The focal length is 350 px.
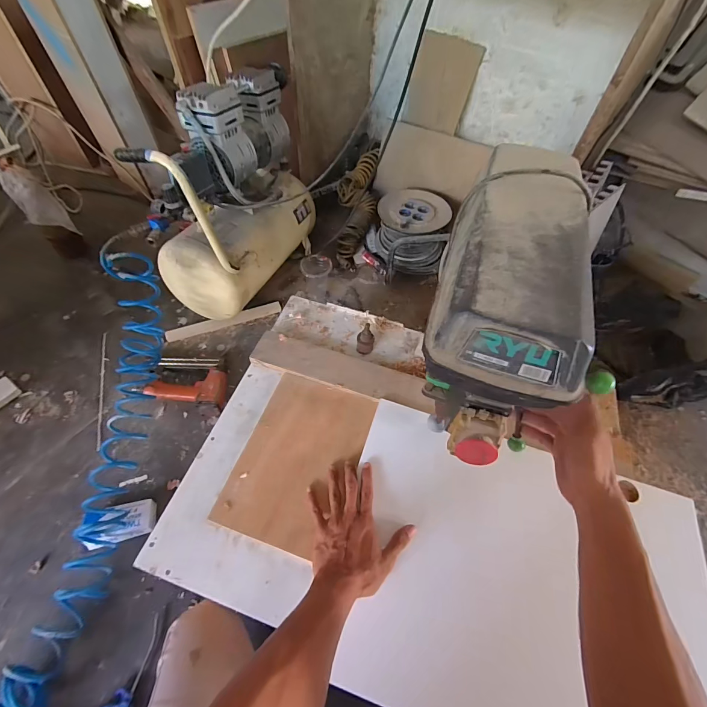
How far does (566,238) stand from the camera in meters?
0.361

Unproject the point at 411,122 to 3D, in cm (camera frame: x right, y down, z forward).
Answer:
(18.4, -73.0, 111.6)

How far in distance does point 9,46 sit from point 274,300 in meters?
1.041

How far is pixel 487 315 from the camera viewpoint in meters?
0.305

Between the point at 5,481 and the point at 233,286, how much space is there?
641 mm

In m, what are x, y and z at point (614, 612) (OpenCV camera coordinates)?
(0.226, 0.224, 0.305)

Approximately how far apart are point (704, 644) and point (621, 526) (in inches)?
13.52

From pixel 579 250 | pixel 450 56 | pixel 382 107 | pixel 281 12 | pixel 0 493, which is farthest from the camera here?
pixel 382 107

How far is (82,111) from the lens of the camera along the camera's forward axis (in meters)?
1.140

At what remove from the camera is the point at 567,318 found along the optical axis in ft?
0.982

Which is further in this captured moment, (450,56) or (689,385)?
(450,56)

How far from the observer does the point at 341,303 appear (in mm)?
1097

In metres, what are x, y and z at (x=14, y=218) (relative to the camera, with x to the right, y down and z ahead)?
(-1.130, -0.450, 1.176)

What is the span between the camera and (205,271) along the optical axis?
2.728 feet

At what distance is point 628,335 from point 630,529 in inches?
36.31

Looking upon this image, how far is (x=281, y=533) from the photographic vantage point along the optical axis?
0.531m

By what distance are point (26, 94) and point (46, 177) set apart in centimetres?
24.7

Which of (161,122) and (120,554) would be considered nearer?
(120,554)

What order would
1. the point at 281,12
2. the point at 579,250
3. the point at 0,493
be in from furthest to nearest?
the point at 281,12 → the point at 0,493 → the point at 579,250

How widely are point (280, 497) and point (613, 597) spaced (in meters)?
0.424

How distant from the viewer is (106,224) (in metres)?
1.279

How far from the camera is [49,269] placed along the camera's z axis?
129.0 centimetres

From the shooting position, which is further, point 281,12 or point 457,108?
point 457,108
